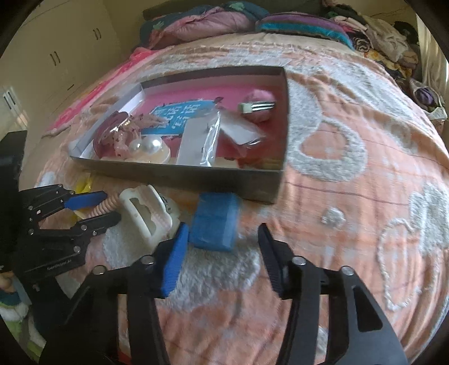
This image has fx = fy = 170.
Could you tell me the width of the small blue box at pixel (215,218) in centimeters?
3
